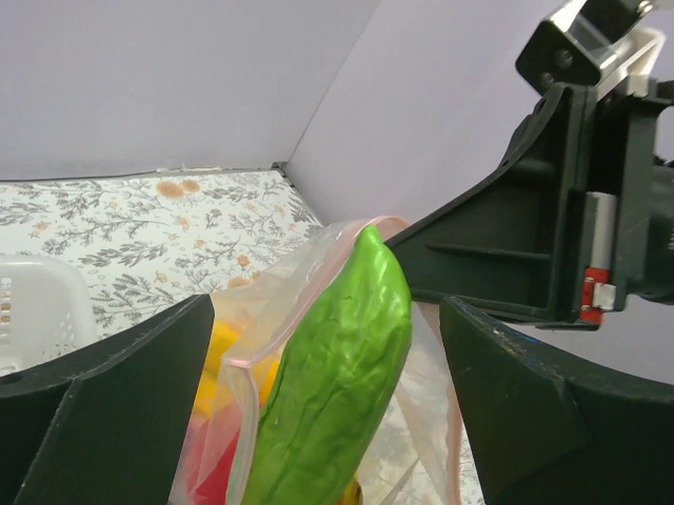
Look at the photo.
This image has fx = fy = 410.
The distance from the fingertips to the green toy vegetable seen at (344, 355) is 2 cm.
